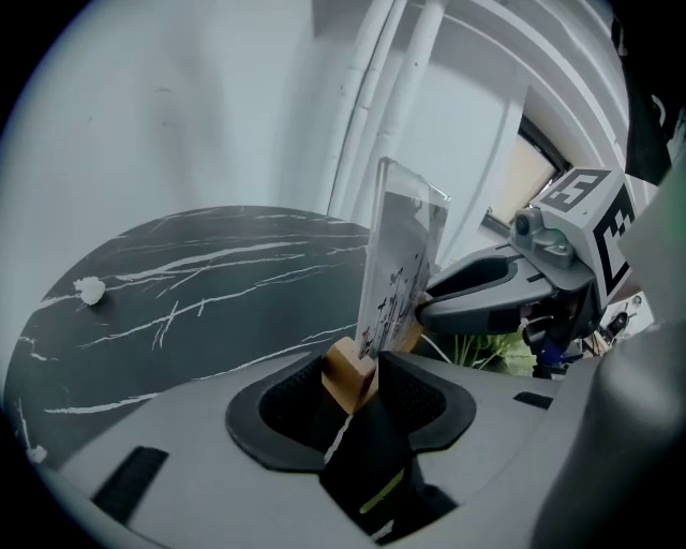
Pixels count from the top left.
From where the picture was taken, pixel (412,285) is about 0.09 m away.
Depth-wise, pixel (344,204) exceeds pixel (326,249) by 0.33 m.
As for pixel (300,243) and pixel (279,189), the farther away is pixel (279,189).
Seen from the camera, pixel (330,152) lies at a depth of 0.50 m.
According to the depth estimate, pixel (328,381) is 0.11 m from the camera.
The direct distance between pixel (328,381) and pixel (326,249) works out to 0.22 m.
